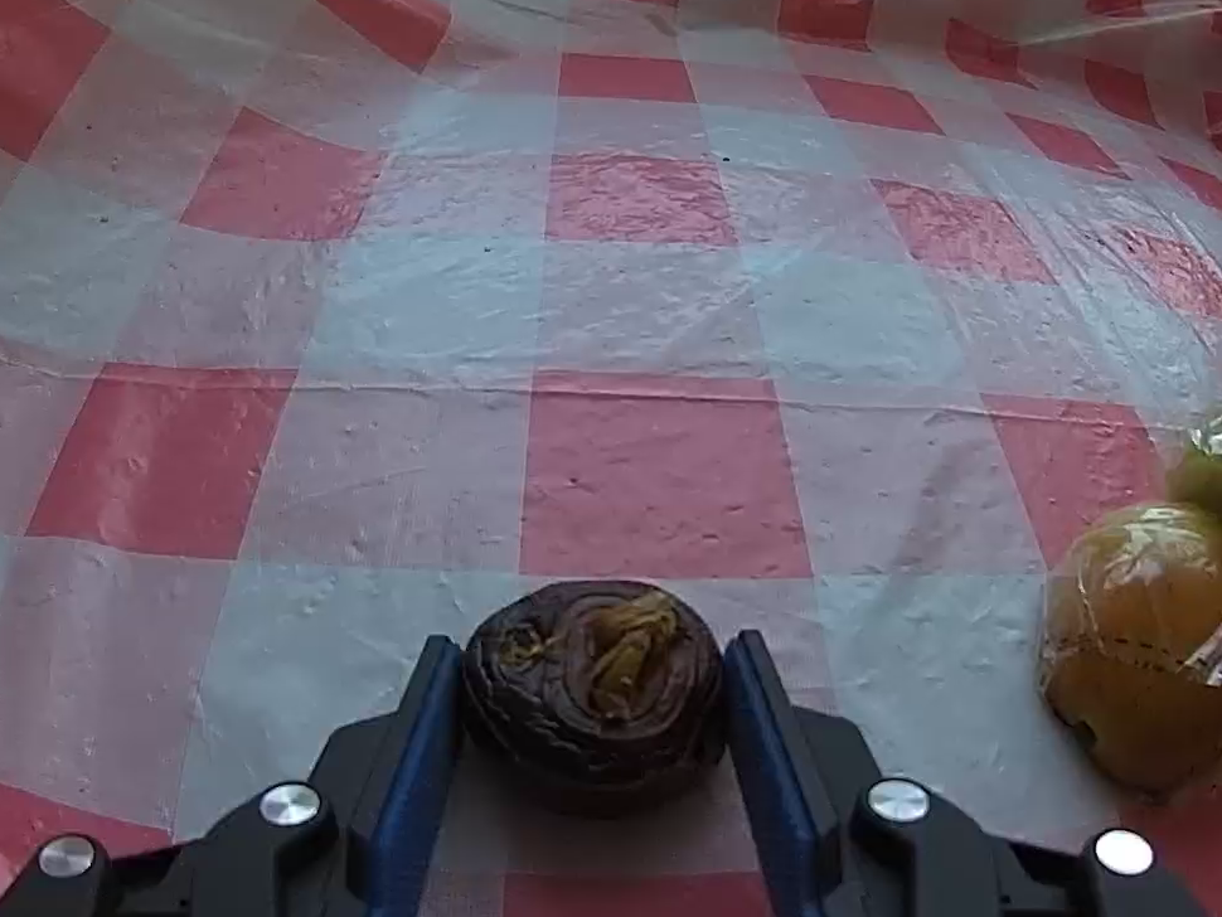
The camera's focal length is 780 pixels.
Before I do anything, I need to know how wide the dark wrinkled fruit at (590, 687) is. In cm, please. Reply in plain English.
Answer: It measures about 3.7cm.
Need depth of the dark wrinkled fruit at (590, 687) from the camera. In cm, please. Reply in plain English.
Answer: Roughly 10.7cm from the viewpoint.
